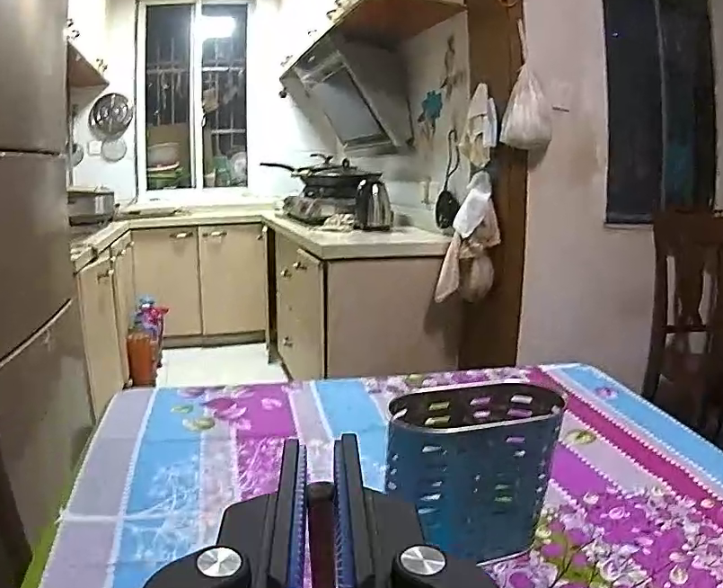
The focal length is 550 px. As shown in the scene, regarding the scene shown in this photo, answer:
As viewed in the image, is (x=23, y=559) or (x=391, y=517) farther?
(x=23, y=559)

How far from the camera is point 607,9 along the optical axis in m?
1.747

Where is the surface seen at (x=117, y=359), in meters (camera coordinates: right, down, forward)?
(-1.063, 0.283, 2.242)

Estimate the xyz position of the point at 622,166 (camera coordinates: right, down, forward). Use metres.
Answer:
(0.991, -0.478, 1.888)

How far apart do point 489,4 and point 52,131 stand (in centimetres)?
140.8

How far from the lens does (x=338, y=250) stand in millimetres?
1863

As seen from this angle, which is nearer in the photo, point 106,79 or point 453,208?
point 453,208

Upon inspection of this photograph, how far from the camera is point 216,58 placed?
11.213 ft

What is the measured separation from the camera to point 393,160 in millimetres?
2684

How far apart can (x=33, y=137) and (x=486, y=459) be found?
1.029m

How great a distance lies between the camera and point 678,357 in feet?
6.430

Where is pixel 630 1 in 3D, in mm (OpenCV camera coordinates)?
(1093, -1157, 1792)

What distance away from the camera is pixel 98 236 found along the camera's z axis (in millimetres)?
2258

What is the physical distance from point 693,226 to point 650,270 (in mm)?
268

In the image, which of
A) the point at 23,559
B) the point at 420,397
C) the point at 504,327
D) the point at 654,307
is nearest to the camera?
the point at 420,397

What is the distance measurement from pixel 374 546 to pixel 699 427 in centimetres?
206.2

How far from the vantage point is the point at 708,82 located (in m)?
2.040

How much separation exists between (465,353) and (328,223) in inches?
31.34

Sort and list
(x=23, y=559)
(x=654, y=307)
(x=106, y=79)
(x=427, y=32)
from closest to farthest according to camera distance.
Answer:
(x=23, y=559) → (x=654, y=307) → (x=427, y=32) → (x=106, y=79)

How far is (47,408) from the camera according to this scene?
0.974m

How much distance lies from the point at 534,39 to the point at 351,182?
3.379 feet

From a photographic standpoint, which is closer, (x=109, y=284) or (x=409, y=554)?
(x=409, y=554)

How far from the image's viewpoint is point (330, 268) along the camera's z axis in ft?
6.086
